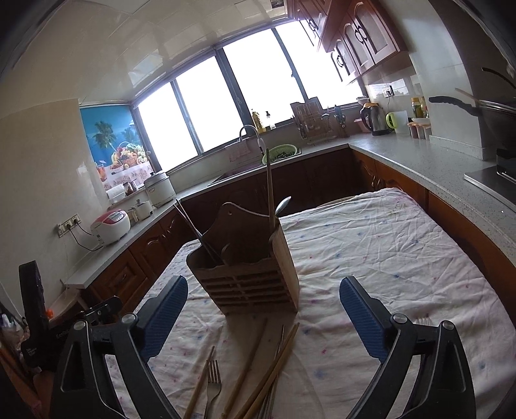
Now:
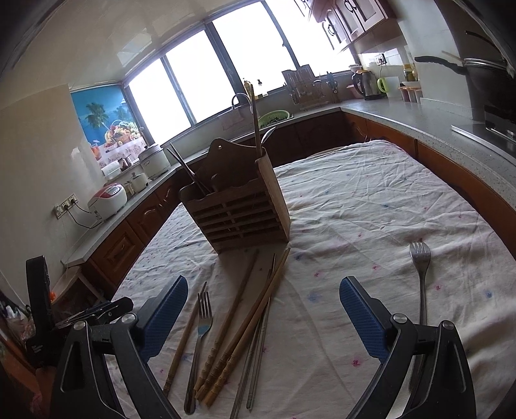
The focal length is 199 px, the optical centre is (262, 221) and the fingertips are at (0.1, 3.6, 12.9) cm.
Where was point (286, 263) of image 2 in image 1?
[294, 338]
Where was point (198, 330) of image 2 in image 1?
[207, 394]
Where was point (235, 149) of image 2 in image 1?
[246, 216]
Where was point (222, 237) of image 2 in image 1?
[230, 303]
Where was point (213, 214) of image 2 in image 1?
[222, 284]
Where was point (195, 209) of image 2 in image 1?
[203, 277]
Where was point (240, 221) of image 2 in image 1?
[250, 293]
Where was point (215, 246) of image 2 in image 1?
[223, 309]
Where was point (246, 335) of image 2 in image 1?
[255, 405]
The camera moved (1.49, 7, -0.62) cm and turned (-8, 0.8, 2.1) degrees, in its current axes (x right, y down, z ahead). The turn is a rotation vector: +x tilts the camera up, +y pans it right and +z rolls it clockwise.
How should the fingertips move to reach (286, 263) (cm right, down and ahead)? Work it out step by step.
Match in image 1: (294, 338)
Lens distortion: too large to triangulate
Depth by eye ≈ 28.0 cm
Right of the camera ≈ 3.5 cm
Down from the camera ≈ 6.1 cm
Offset = (right, down, depth) - fingertips = (3.5, 6.1, 28.0) - (0.1, 3.6, 12.9) = (3.4, 2.5, 15.1) cm
Between the fingers? no
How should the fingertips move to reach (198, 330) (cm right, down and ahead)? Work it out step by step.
Match in image 1: (207, 394)
Lens distortion: too large to triangulate
Depth by eye ≈ 23.1 cm
Right of the camera ≈ -8.6 cm
Down from the camera ≈ 14.9 cm
Offset = (right, down, depth) - fingertips = (-8.6, 14.9, 23.1) - (0.1, 3.6, 12.9) = (-8.7, 11.3, 10.2) cm
Between the fingers? no
